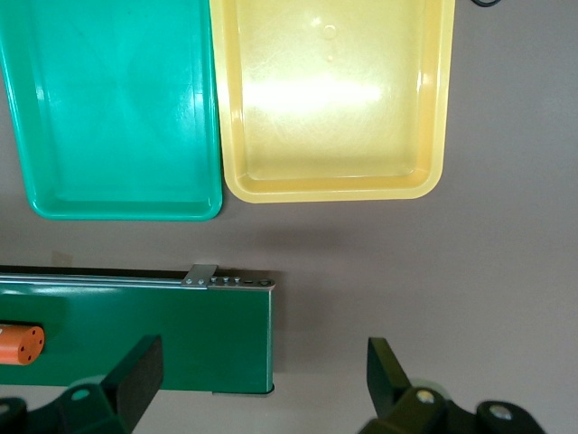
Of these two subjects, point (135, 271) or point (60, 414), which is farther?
point (135, 271)

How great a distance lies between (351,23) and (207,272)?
13.96 inches

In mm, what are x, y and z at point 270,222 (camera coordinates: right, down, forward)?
(-28, 6, 471)

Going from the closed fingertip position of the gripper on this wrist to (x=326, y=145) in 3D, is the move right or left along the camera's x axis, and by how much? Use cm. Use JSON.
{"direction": "right", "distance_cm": 5.5}

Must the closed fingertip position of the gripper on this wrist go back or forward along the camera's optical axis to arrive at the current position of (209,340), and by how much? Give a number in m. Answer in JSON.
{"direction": "forward", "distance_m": 0.280}

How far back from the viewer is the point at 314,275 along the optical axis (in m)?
0.488

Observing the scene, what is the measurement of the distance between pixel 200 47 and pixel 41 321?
0.396 m

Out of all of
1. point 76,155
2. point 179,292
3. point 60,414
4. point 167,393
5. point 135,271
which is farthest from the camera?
point 167,393

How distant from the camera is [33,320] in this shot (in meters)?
0.441

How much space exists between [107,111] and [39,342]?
0.305 m

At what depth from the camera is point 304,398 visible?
54.2 cm

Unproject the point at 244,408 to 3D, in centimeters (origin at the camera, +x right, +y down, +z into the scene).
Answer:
(-7.4, 30.0, 55.0)

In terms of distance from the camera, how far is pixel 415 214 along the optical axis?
0.463m

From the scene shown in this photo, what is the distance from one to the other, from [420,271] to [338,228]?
0.431 ft

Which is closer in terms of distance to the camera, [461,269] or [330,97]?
[330,97]

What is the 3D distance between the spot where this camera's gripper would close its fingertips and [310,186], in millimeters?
299

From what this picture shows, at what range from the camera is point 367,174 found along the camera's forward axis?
1.481 feet

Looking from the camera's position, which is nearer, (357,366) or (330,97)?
(330,97)

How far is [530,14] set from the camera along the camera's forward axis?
40.0 centimetres

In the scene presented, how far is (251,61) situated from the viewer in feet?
1.373

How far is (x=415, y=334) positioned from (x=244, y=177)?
0.335 meters

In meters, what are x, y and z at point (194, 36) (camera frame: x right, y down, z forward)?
(-0.115, -0.217, 0.413)

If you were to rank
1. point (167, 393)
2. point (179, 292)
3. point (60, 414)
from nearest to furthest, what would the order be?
point (60, 414), point (179, 292), point (167, 393)

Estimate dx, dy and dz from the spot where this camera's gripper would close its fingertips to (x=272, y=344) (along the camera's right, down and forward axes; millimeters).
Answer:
(-14, 104, 289)

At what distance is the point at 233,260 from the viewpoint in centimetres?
48.6

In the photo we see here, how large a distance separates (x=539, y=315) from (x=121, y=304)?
0.572m

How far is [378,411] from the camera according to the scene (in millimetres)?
126
